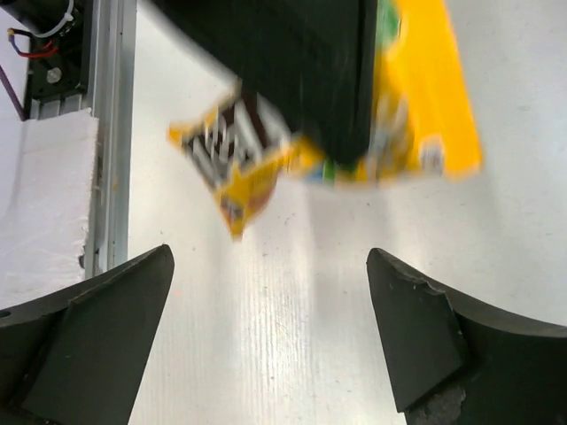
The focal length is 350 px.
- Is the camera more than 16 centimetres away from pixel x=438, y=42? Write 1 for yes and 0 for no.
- 0
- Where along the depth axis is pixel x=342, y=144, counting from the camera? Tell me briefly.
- About 10.6 centimetres from the camera.
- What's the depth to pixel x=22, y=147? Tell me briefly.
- About 39.2 centimetres.
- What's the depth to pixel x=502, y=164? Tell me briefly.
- 26.0 centimetres.
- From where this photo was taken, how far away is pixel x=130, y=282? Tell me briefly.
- Its depth is about 11.0 centimetres.
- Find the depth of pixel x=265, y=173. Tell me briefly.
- About 13.6 centimetres.
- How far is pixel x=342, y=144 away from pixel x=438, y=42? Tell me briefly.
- It's about 4.4 centimetres.
